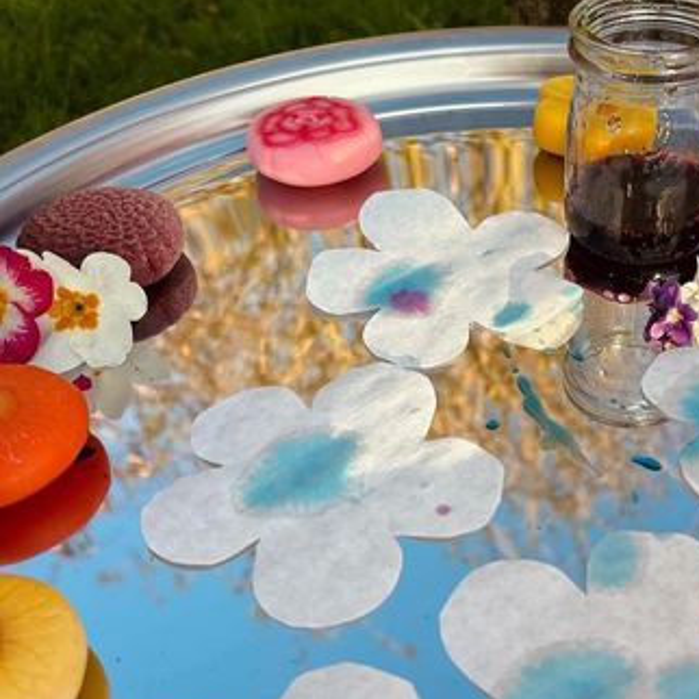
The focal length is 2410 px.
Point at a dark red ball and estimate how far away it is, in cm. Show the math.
Position in the image: (109, 231)
Edge pixels: (27, 222), (183, 237)
Size in the image = √((183 − 27)² + (237 − 222)²) = 157 px
Physical size ≈ 5.5 cm
Distance from the camera = focal length × physical size / size in the image = 2410 × 5.5 / 157 = 84.4 cm
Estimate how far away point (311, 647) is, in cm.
72.6
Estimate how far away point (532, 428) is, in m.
0.800
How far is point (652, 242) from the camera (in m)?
0.851
